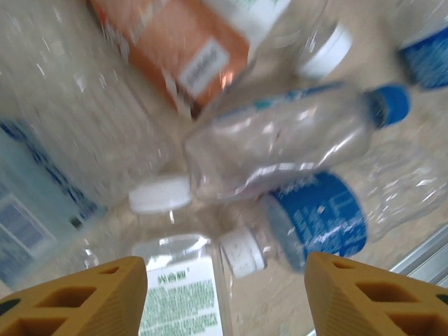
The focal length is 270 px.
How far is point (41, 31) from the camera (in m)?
0.138
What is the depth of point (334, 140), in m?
0.183
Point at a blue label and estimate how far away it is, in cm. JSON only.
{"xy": [318, 220], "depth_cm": 16.7}
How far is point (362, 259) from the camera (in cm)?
24.8
